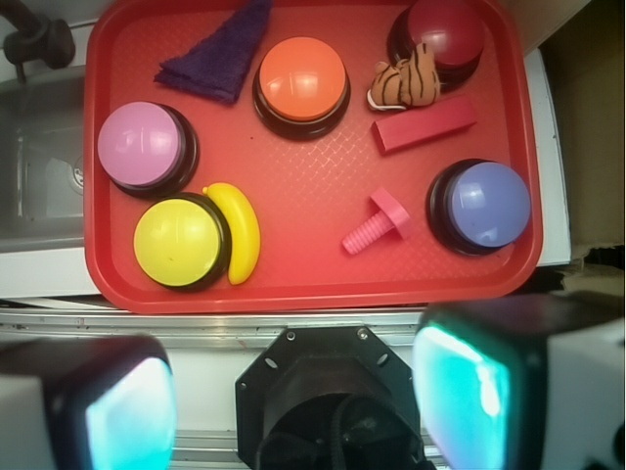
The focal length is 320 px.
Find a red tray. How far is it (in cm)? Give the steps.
Pixel: (309, 190)
Edges: (85, 156), (535, 156)
Size in the image = 535 - 85 = 450 px
Physical size ≈ 40.8 cm
Depth = focal length * physical size / size in the image = 320 * 40.8 / 450 = 29.0 cm
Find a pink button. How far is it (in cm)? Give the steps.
Pixel: (140, 134)
Edges: (139, 102), (139, 186)
Size in the image = 186 - 102 = 84 px
Physical size ≈ 7.0 cm
Depth = focal length * physical size / size in the image = 320 * 7.0 / 84 = 26.7 cm
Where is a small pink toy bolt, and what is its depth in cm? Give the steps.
Pixel: (392, 215)
Edges: (350, 254), (400, 205)
Size in the image = sqrt((400 - 350)^2 + (254 - 205)^2) = 70 px
Physical size ≈ 5.8 cm
Depth = focal length * physical size / size in the image = 320 * 5.8 / 70 = 26.5 cm
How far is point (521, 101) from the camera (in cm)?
28.5
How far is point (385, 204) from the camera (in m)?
0.26
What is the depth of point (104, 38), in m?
0.29
